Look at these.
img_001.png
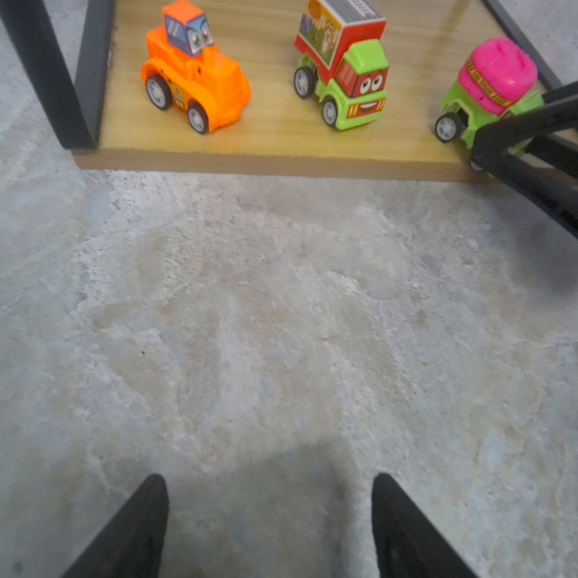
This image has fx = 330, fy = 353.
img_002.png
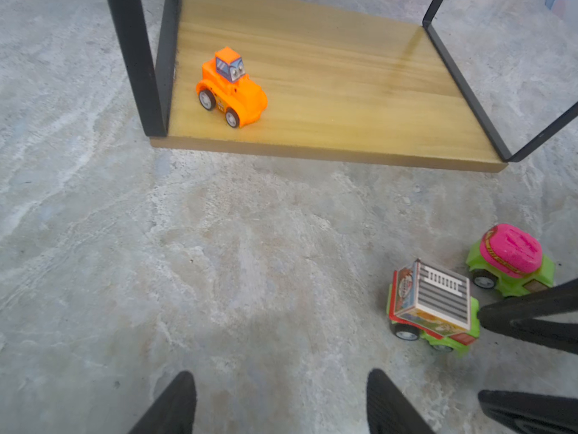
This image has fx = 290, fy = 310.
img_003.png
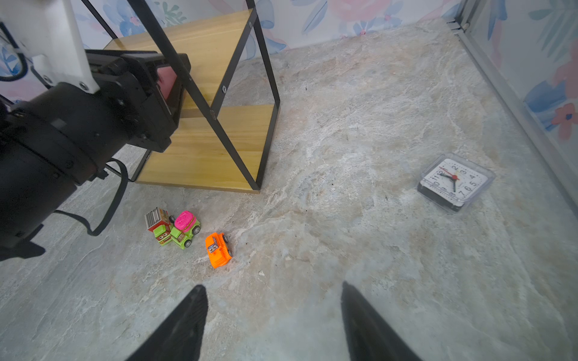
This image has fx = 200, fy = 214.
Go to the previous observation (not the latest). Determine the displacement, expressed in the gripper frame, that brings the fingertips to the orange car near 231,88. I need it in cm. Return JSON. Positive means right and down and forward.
{"right_cm": -3.0, "down_cm": -7.6, "forward_cm": 14.0}
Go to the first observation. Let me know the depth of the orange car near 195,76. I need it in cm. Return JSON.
{"estimate_cm": 13.6}
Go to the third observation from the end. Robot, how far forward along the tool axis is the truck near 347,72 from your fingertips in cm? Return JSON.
{"estimate_cm": 11.4}
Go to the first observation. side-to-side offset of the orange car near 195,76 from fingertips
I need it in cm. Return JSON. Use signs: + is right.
{"right_cm": -2.9}
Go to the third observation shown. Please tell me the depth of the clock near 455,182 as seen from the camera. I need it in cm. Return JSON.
{"estimate_cm": 25.7}
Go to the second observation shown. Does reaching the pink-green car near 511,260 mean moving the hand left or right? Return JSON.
{"estimate": "right"}
